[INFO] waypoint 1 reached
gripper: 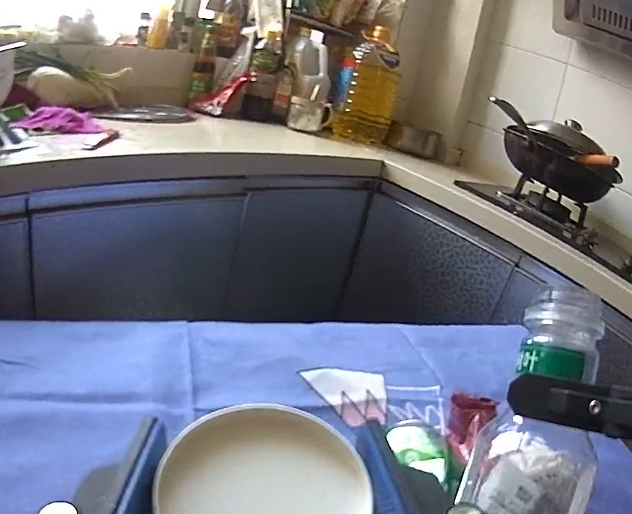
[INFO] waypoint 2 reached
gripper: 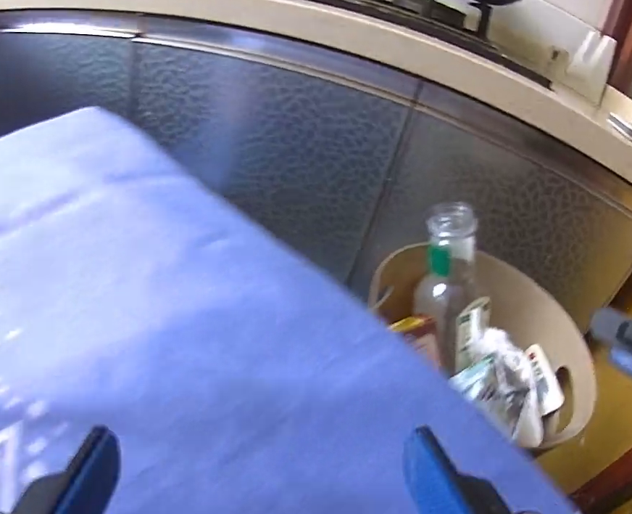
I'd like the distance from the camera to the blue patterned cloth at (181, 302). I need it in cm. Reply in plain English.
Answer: Somewhere near 20.8cm.
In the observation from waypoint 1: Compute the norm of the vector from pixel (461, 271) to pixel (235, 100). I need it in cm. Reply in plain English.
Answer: 70.2cm
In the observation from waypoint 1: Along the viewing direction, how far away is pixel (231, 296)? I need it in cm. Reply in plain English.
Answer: Pixel (231, 296) sits about 87.7cm away.
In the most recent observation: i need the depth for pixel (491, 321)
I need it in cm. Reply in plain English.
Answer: Its depth is about 43.5cm.
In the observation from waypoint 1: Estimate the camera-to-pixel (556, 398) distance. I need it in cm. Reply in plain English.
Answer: 14.9cm from the camera.
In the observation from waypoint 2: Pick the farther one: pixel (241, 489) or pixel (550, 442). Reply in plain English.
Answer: Pixel (550, 442) is more distant.
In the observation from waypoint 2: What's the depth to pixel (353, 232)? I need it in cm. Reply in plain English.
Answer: The depth is 61.7cm.
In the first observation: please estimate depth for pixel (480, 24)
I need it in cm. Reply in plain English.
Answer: Pixel (480, 24) sits about 123.1cm away.
